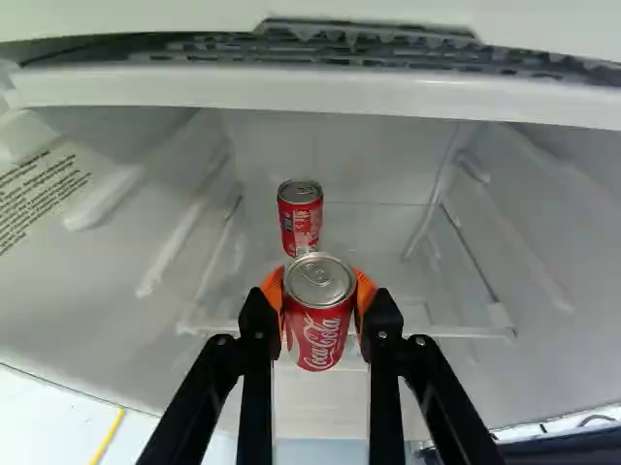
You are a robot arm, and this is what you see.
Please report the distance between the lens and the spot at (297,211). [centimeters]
Roughly 27.6 cm

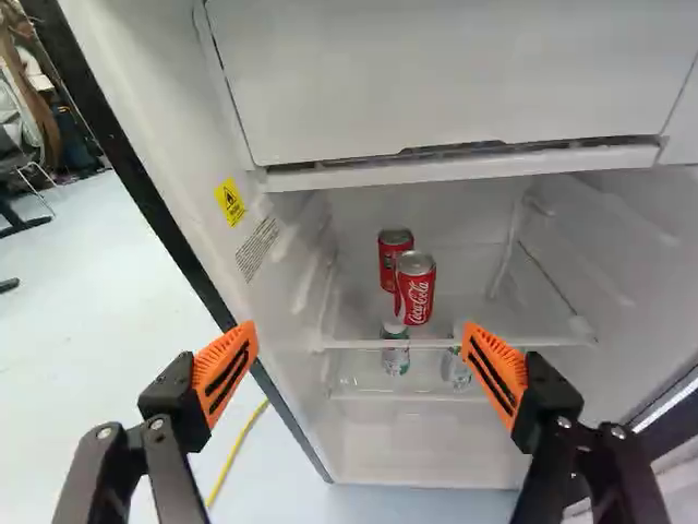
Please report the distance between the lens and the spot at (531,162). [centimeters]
Roughly 21.7 cm

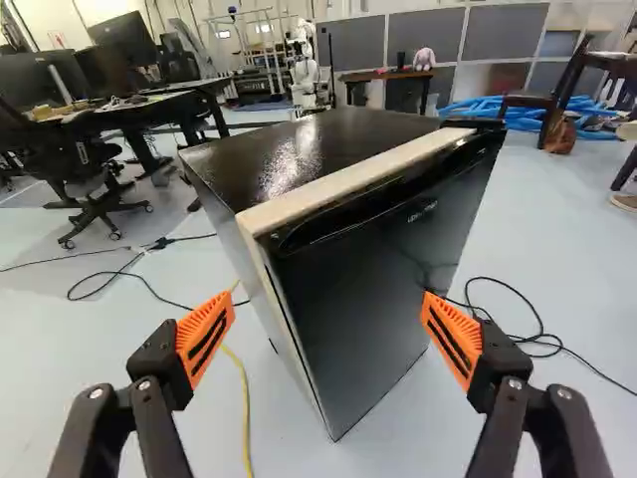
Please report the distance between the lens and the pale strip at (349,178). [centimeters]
Roughly 31.1 cm

